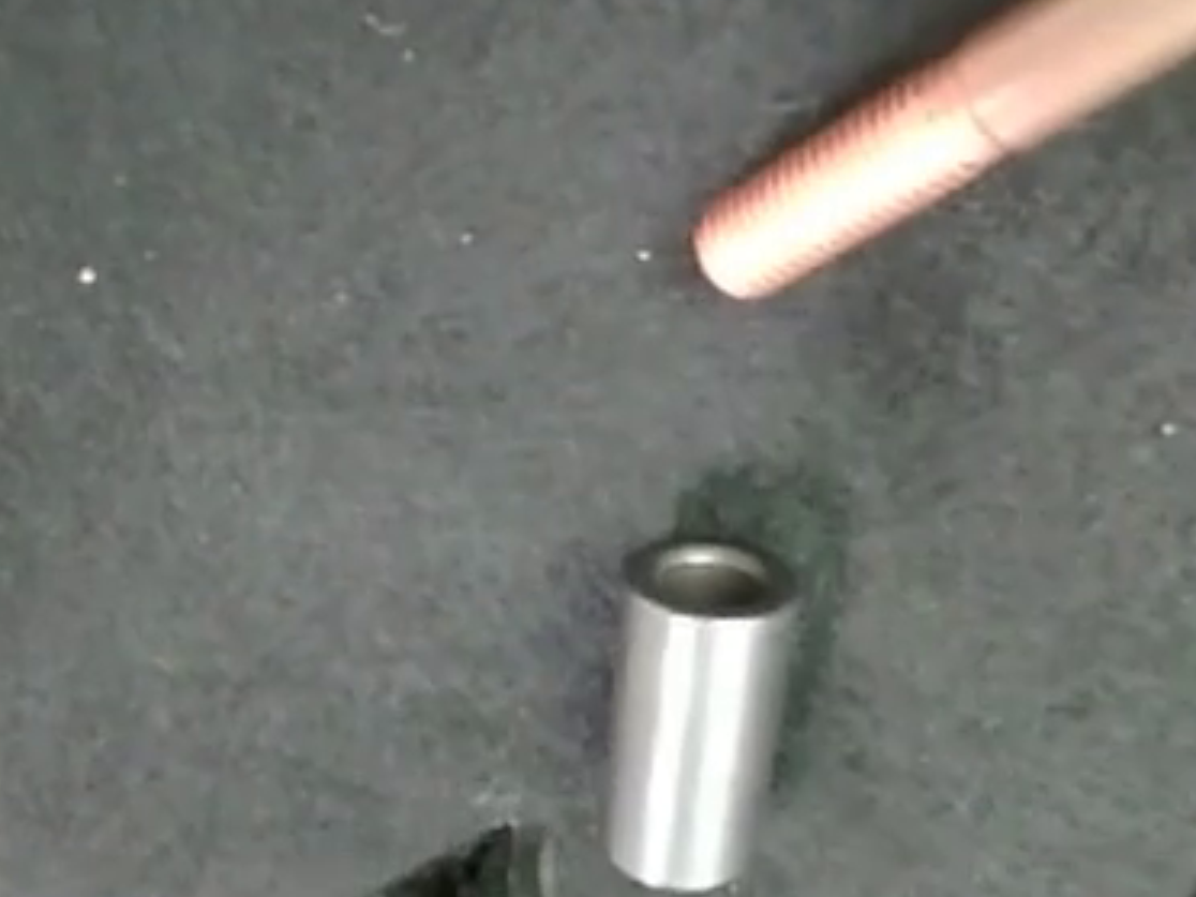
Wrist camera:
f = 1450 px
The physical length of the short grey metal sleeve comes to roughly 3.8 centimetres.
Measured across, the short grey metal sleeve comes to 1.8 centimetres.
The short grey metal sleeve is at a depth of 14.3 centimetres.
